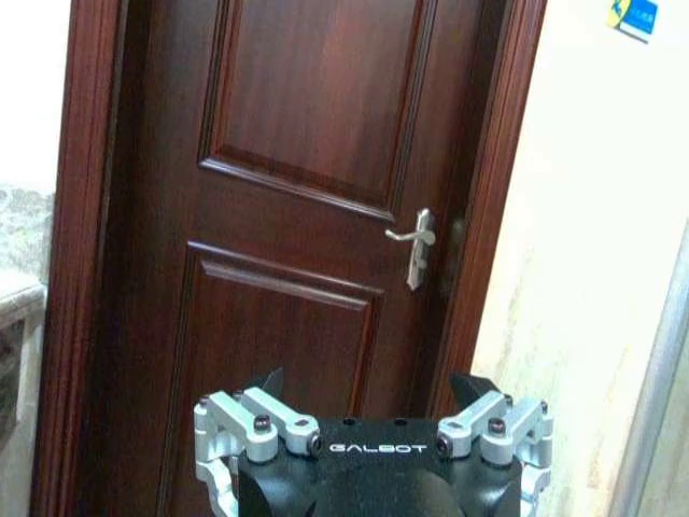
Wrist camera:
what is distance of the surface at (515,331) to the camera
0.804 metres
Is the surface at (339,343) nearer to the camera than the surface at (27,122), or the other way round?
The surface at (27,122)
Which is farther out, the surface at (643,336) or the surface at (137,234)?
The surface at (643,336)
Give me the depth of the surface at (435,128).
0.815 metres
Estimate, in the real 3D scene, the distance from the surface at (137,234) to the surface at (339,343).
0.472 metres
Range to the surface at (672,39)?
0.791 metres
